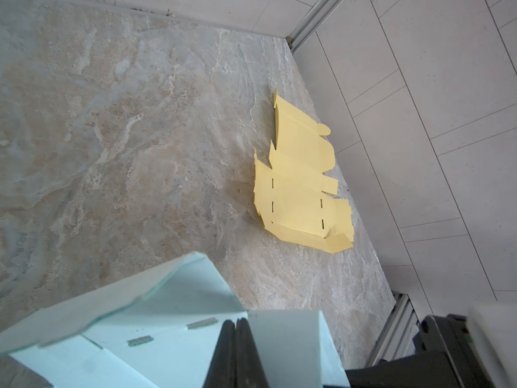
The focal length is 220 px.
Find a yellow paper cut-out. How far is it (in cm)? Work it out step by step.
Position in the image: (307, 217)
Edges: (273, 98), (314, 247)
Apparent span = √((314 - 273)² + (247 - 98)²) = 155 px
Actual span ≈ 30.4 cm
Depth = focal length × actual span / apparent span = 220 × 30.4 / 155 = 43.1 cm
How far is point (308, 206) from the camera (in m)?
0.460
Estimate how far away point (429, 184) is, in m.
0.504
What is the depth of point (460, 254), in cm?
50.0
